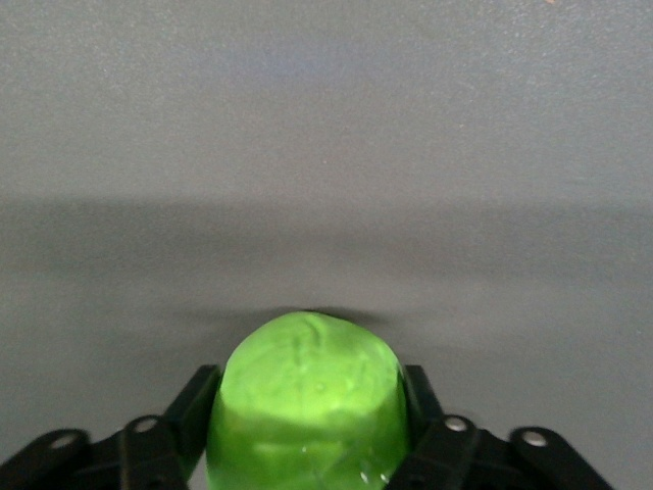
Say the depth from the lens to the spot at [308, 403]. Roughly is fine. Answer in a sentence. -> From the viewpoint of this photo, the spot at [308, 403] is 12 centimeters away.
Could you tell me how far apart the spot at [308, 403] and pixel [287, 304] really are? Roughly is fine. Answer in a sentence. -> The segment joining the spot at [308, 403] and pixel [287, 304] has a length of 6 centimeters.
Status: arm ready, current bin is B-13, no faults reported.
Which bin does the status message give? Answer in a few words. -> B-13
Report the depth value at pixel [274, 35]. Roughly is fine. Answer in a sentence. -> In camera coordinates, pixel [274, 35] has a depth of 14 centimeters.
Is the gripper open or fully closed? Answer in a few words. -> Open, around the green object
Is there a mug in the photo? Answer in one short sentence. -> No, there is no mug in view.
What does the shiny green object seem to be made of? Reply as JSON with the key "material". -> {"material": "plastic"}
